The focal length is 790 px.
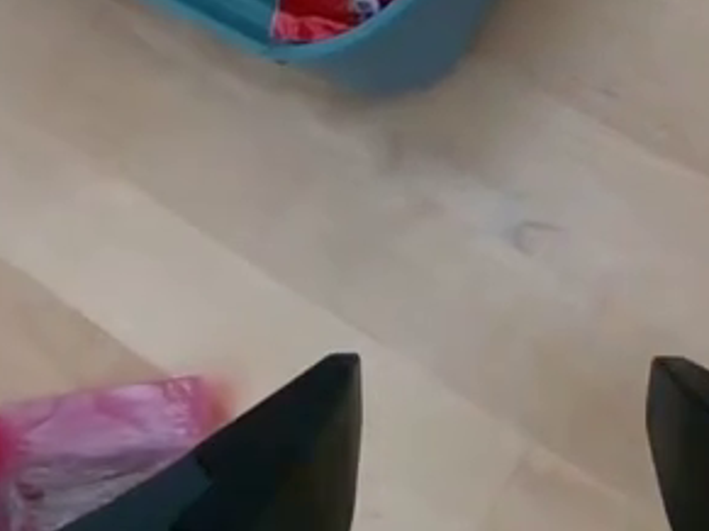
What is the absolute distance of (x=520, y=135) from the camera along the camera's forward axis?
24.4 cm

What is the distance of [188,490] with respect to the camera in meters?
0.07

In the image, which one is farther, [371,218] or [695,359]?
[371,218]

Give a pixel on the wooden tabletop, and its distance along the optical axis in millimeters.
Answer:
(456, 218), 247 millimeters

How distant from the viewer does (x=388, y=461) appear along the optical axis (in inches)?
9.67

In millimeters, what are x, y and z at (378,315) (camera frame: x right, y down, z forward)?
(8, 16, 252)

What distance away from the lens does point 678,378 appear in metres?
0.09

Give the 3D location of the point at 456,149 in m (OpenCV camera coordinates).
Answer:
(0.033, -0.037, 0.250)

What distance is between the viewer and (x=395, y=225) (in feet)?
0.83

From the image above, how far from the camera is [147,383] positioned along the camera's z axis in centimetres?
27.2

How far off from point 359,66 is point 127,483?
0.16 metres

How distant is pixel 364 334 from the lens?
0.829 ft

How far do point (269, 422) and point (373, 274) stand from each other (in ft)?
0.56

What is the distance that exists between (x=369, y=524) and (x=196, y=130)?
144 millimetres

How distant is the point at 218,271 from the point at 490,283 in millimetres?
92

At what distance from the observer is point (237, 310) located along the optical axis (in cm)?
26.7

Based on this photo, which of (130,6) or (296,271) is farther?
(130,6)

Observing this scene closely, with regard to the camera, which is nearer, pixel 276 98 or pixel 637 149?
pixel 637 149
